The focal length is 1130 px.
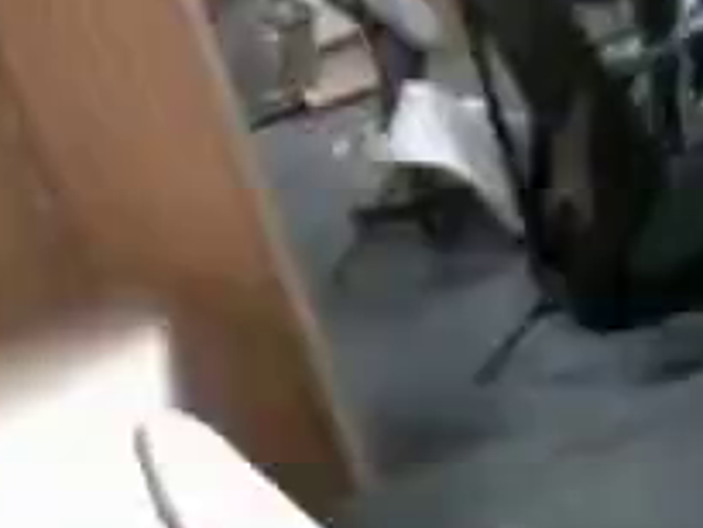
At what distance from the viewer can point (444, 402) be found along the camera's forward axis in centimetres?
262.3

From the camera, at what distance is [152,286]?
4.011ft

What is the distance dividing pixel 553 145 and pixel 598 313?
11.01 inches

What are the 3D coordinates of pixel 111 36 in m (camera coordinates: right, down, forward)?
(-0.232, -0.218, 1.074)

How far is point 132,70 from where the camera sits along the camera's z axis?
1.079m

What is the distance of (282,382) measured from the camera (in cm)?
115.3

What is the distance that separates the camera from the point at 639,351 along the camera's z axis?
99.37 inches

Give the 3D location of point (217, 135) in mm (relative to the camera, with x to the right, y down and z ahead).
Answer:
(-124, -116, 1028)

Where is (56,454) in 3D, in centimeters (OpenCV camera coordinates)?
(-23.1, 14.8, 85.5)

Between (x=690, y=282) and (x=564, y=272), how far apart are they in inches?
8.84

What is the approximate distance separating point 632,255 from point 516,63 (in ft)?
1.146

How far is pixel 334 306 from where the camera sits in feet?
11.281

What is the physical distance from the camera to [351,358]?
3040 millimetres

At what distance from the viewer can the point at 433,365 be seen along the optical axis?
284.6cm

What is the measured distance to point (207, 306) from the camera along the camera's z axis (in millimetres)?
1174
